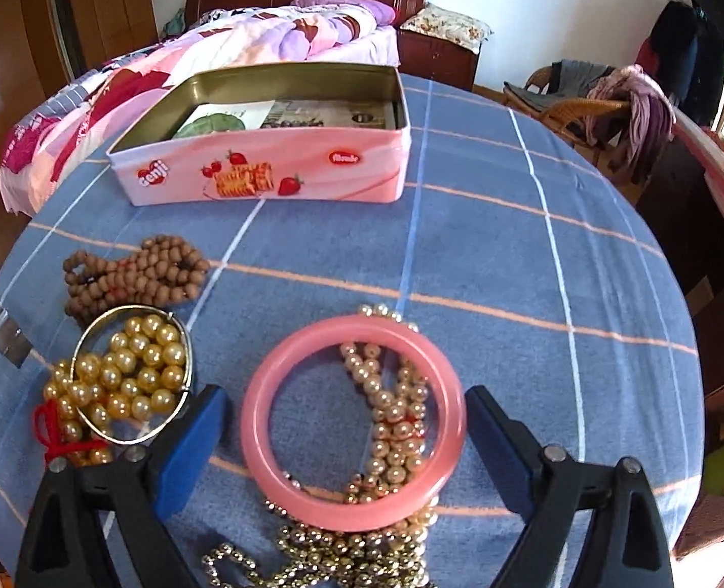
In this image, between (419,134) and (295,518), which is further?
(419,134)

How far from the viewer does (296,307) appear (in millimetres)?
135

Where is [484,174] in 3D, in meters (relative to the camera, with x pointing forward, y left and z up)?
(0.202, -0.090, 0.087)

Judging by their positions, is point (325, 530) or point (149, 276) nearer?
point (325, 530)

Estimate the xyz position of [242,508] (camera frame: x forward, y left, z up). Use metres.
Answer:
(0.086, 0.042, -0.077)

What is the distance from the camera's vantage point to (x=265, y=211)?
17.0cm

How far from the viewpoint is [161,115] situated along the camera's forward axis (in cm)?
18.9

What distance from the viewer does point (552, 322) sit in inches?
5.34

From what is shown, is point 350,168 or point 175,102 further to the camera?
point 175,102

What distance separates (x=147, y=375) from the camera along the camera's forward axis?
0.103m

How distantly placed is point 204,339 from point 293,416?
53mm

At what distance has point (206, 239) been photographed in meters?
0.157

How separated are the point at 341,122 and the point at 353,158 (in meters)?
0.107

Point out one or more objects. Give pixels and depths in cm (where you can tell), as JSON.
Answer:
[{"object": "round tabletop", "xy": [479, 242], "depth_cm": 16.4}, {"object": "thin metal hoop bangle", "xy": [132, 374]}, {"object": "pink bangle", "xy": [352, 420]}]

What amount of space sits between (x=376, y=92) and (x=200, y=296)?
0.769 ft

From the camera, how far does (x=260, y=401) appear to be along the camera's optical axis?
0.101 meters

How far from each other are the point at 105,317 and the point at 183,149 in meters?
0.101

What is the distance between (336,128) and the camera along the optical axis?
0.139m
